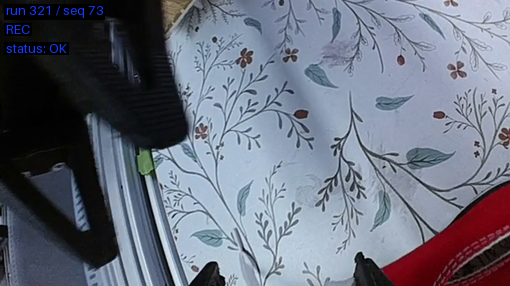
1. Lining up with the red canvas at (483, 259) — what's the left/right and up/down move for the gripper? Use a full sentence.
In the plane normal to the approach direction, the tool must move to align with the red canvas at (483, 259) by 9.3 centimetres to the right and 2.1 centimetres down.
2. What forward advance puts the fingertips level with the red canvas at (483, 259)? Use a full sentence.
Along the gripper's pointing direction, the red canvas at (483, 259) lies ahead of the fingertips by 1.0 centimetres.
